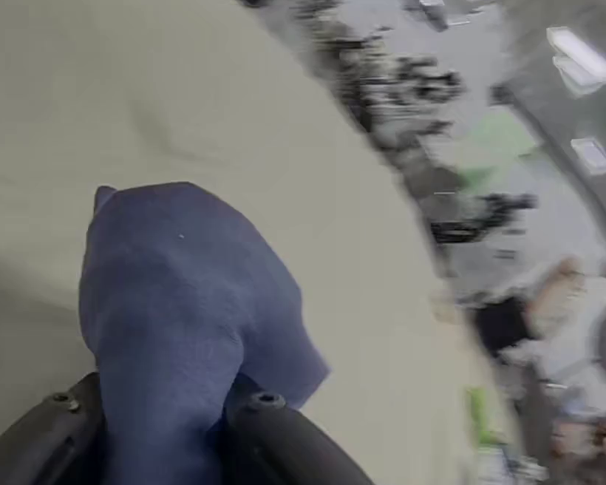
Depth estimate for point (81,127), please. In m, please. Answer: ~0.247 metres.
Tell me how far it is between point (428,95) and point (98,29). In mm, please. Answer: ~5431 millimetres.
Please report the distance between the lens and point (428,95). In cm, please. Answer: ~514.9 centimetres.
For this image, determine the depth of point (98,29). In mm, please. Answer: ~315 millimetres.
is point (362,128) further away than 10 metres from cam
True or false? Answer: False.
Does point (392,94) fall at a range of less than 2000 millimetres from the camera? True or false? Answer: False.
